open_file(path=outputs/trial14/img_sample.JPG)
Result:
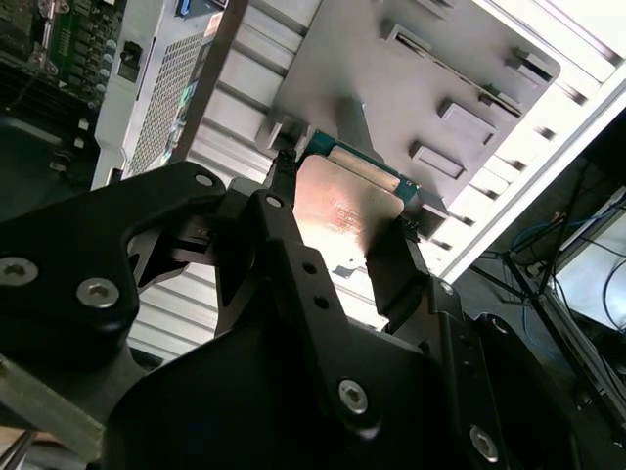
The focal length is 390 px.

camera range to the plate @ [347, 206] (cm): 15.2
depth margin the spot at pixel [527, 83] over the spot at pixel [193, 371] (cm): 29.2
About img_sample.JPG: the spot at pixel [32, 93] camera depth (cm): 35.5
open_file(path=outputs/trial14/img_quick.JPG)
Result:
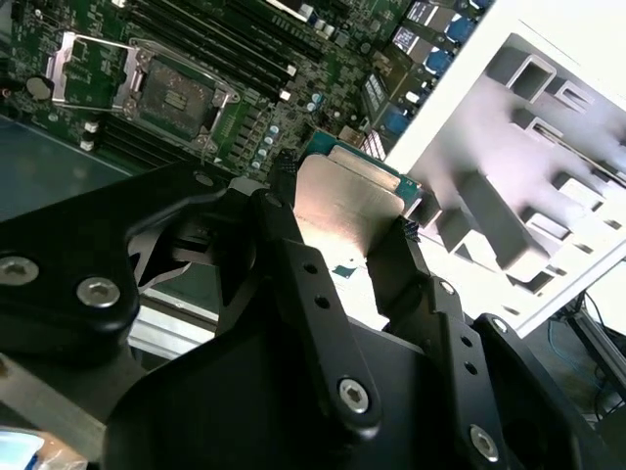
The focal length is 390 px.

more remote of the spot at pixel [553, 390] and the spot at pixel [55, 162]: spot at pixel [55, 162]
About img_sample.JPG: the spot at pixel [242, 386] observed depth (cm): 6.3
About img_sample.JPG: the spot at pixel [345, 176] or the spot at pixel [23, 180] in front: spot at pixel [345, 176]
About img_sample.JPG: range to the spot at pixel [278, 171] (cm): 13.6
